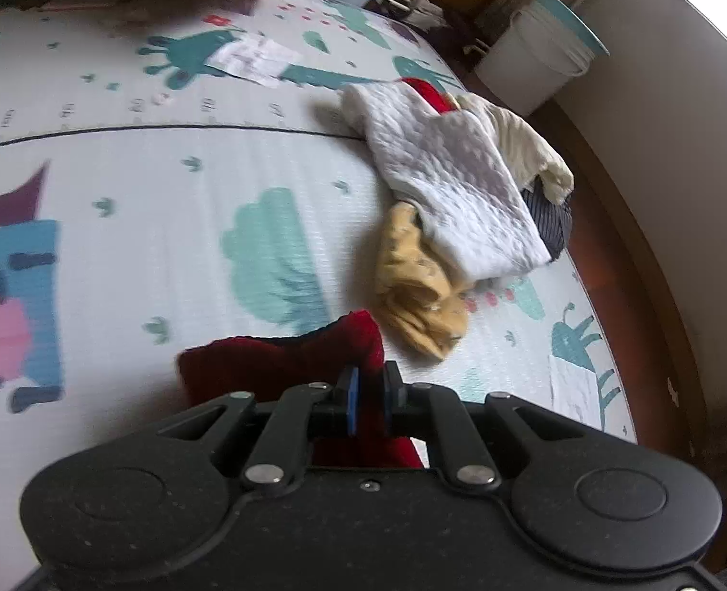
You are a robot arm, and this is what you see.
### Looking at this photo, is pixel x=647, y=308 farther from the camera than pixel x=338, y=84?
yep

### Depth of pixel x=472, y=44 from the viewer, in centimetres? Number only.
107.6

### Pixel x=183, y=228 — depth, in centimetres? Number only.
31.2

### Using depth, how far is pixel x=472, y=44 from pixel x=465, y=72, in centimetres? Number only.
22.4

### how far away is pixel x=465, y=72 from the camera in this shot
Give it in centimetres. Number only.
100.6

